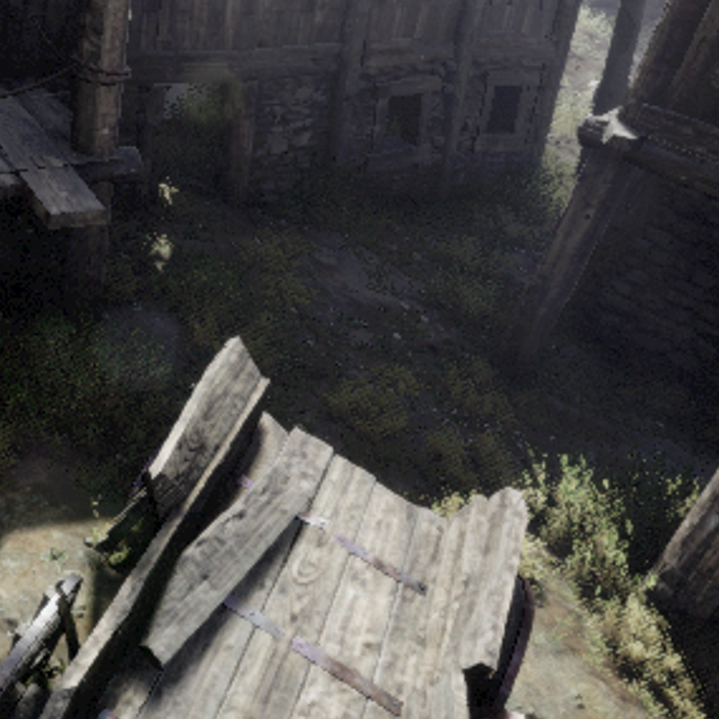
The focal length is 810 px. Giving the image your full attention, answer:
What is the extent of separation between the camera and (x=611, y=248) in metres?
11.1

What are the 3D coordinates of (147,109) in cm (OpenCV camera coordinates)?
(-258, -305, 929)

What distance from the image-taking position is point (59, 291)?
8.00 metres

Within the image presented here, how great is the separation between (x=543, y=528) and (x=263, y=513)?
334cm

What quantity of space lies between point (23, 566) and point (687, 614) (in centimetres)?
466

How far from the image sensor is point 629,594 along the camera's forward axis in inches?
283

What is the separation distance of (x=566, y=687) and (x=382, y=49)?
8452mm

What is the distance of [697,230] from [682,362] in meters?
1.65

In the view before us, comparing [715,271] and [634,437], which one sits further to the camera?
[715,271]

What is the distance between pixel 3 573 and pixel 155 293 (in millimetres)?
4216

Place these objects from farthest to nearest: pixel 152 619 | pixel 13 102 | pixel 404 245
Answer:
pixel 404 245 → pixel 13 102 → pixel 152 619

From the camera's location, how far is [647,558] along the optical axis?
7.58 m

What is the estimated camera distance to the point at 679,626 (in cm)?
679

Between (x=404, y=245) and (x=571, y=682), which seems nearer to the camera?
(x=571, y=682)

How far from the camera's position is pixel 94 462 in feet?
20.0

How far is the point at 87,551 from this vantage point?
17.3 ft

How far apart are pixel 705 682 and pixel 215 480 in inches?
152

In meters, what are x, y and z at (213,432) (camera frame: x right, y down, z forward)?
(-0.90, 0.42, 4.95)

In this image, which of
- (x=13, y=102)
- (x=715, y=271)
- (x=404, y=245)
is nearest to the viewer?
(x=13, y=102)

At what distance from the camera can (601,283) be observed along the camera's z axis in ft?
37.3

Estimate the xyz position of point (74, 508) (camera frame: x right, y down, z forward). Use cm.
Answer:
(-197, 101, 554)

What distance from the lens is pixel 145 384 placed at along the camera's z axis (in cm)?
696

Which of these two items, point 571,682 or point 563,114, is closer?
point 571,682
